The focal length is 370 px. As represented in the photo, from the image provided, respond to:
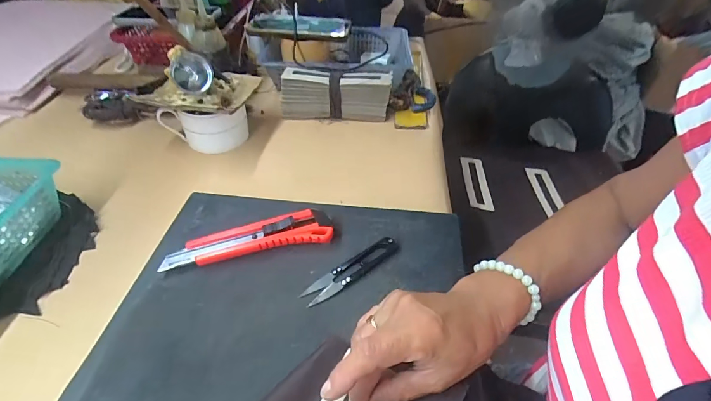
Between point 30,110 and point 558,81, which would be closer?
point 30,110

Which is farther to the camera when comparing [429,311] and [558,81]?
[558,81]

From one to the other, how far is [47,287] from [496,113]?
867 millimetres

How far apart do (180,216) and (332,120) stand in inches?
10.55

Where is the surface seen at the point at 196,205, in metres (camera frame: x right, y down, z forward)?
(-0.171, 0.005, 0.393)

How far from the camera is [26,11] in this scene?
743mm

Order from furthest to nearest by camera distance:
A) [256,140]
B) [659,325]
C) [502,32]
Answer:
[502,32] > [256,140] > [659,325]

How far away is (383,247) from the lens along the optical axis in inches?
13.78

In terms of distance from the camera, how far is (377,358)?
0.213m

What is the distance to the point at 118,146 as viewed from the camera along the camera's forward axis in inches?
19.37

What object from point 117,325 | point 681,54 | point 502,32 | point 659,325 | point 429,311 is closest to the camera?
point 659,325

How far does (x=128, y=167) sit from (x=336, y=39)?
38.2 centimetres

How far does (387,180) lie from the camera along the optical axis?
58.7 cm

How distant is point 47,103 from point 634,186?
775mm

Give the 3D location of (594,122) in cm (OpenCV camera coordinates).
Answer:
(59.7, -19.4, 91.8)

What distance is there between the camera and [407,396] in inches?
9.49

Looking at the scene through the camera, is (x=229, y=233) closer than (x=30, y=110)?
Yes

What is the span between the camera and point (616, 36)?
51.06 inches

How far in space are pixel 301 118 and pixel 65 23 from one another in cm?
61.5

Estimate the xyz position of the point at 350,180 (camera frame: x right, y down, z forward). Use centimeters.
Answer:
(-0.8, -3.1, 57.8)

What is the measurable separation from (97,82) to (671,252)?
0.689m

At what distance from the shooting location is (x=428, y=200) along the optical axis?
1.995 ft

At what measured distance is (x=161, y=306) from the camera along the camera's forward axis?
0.311 m
